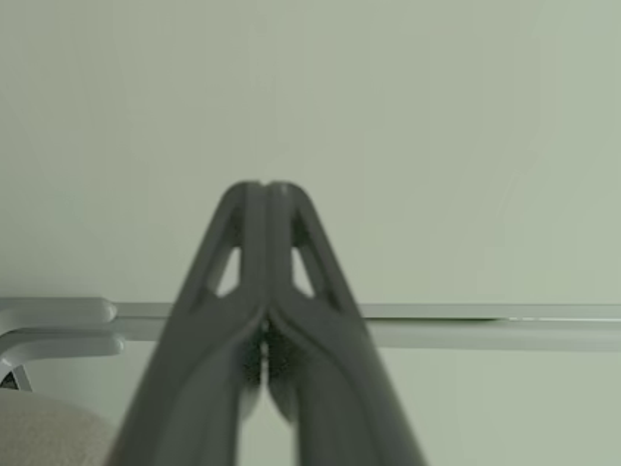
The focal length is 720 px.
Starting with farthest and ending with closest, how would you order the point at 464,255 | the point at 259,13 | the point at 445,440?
the point at 445,440, the point at 464,255, the point at 259,13

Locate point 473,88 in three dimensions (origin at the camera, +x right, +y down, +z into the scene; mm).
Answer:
(165, -147, 747)

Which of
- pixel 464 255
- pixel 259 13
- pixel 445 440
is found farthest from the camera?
pixel 445 440

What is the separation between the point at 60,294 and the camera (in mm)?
920

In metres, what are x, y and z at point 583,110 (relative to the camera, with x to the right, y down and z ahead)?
(0.277, -0.125, 0.754)

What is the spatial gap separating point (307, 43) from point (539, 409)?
59.7 cm

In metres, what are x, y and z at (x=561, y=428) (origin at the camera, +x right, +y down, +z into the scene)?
(0.342, 0.268, 1.016)

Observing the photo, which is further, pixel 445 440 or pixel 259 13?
pixel 445 440

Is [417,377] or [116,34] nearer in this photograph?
[116,34]

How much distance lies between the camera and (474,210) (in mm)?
834

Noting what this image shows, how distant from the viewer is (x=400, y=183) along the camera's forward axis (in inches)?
32.16

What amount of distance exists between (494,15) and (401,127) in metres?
0.15

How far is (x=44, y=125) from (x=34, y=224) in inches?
5.60

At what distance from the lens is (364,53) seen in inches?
28.71

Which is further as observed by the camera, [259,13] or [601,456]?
[601,456]

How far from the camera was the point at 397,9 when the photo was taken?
70.1 cm

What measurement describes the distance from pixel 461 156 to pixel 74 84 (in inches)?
16.76

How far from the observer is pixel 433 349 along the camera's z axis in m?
0.94

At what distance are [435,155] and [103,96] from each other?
0.37 m

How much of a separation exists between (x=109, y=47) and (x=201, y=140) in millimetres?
140

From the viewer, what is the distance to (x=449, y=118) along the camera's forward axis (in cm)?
76.8

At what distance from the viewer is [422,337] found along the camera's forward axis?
928 mm

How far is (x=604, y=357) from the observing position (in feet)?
3.08
